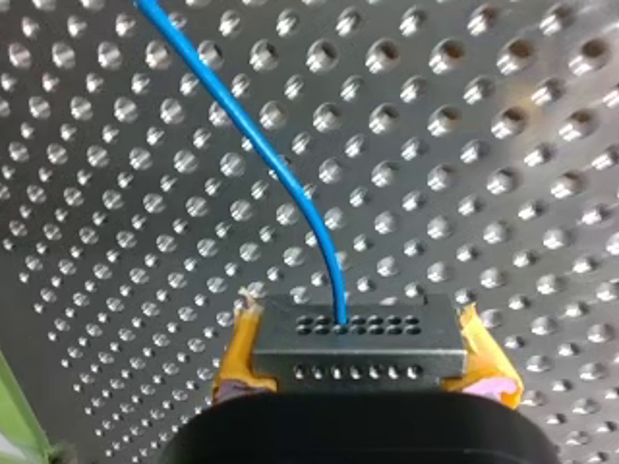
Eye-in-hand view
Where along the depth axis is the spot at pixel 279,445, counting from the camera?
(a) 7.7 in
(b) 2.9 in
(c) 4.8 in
b
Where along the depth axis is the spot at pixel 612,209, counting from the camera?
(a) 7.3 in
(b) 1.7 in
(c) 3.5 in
a
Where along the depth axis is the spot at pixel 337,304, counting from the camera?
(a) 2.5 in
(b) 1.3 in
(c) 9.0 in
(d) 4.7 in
d
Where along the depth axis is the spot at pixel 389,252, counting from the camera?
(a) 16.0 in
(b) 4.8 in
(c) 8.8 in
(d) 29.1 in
c
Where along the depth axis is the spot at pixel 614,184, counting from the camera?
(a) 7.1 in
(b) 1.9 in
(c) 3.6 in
a
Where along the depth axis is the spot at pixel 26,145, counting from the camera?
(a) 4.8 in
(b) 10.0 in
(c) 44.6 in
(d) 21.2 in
b
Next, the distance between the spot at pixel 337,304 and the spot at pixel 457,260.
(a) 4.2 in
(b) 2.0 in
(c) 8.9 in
a
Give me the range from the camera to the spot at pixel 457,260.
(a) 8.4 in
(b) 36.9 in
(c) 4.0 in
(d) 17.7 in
a
